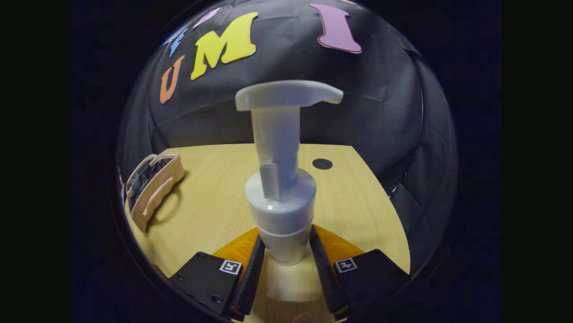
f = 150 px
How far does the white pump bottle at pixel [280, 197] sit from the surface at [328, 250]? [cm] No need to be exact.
A straight line from the surface at [328, 250] to the white pump bottle at pixel [280, 197] would be 6 cm long.
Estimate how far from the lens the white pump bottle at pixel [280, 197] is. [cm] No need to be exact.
The camera is separated from the white pump bottle at pixel [280, 197] by 8 cm.
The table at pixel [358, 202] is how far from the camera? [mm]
The camera sees the table at pixel [358, 202] at a depth of 275 mm.
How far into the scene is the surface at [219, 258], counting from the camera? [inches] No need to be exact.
Measured from the camera, the surface at [219, 258] is 3 in away.
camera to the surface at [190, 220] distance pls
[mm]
The surface at [190, 220] sits 249 mm from the camera.
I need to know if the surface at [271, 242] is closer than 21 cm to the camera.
Yep.
